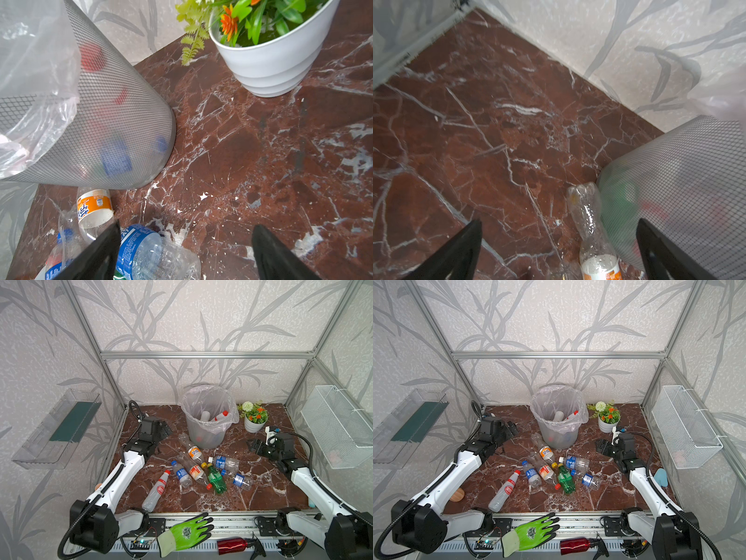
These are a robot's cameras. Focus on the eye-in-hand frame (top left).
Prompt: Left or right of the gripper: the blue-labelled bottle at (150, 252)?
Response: Left

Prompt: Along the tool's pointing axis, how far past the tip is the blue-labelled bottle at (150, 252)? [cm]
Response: 6.5 centimeters

